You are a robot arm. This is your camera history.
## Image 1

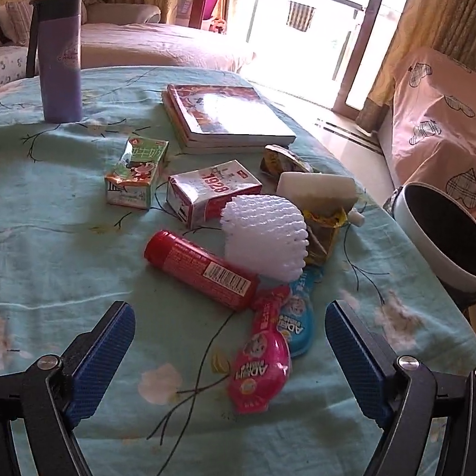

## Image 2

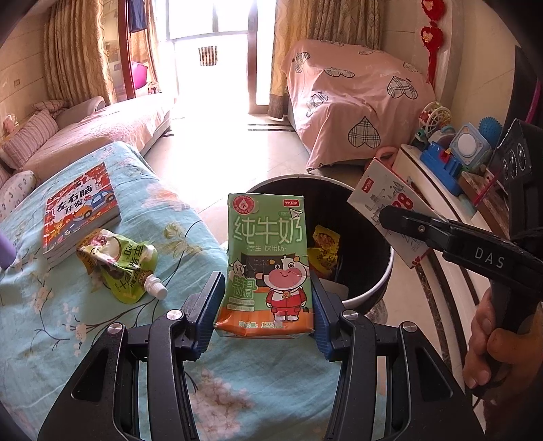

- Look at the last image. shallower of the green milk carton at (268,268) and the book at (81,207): The green milk carton.
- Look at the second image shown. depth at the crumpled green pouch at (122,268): 18.6 cm.
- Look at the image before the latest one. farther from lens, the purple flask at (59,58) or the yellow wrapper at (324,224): The purple flask.
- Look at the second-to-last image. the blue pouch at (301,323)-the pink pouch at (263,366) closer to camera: The pink pouch.
